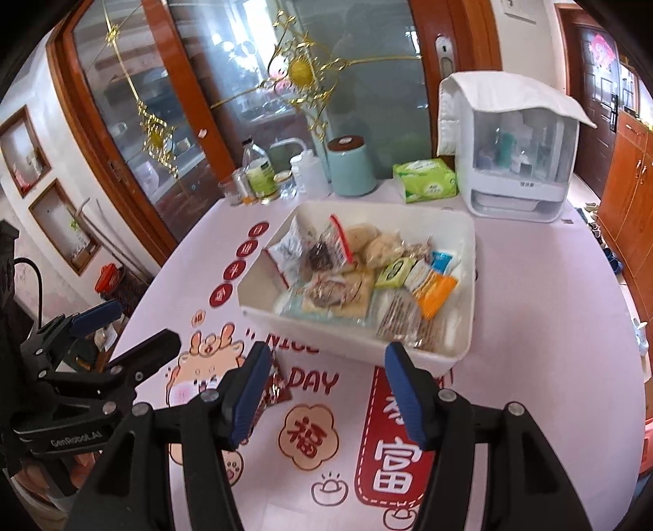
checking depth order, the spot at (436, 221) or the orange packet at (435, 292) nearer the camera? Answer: The orange packet at (435, 292)
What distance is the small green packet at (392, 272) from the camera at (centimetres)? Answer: Roughly 36.2 centimetres
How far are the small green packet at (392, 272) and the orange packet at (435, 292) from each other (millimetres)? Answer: Roughly 106 millimetres
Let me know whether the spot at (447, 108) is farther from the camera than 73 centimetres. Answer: No
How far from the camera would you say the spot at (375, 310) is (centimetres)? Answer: Roughly 36.2 centimetres
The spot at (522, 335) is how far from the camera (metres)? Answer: Roughly 0.276 metres
